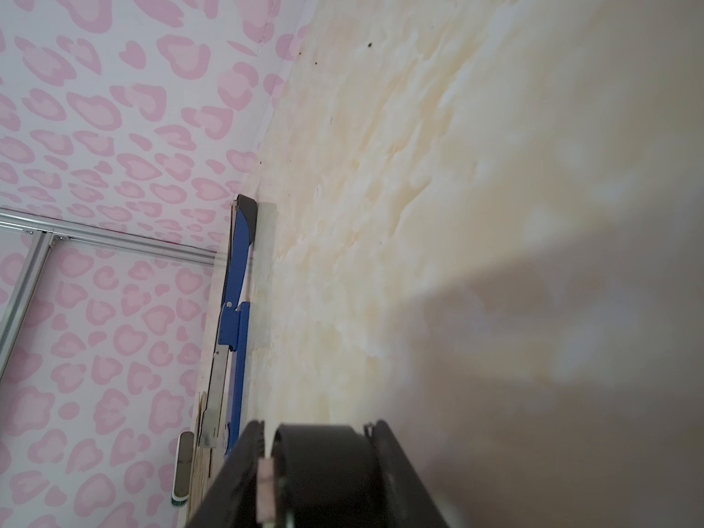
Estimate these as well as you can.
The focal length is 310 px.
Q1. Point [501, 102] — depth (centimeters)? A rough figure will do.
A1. 10cm

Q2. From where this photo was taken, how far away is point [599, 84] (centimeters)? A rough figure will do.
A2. 8cm

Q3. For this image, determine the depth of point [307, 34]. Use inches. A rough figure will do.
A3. 13in

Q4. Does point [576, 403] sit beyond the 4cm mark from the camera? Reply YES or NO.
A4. YES

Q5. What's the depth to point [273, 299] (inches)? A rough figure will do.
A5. 11in

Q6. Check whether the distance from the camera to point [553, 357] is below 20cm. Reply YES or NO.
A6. YES

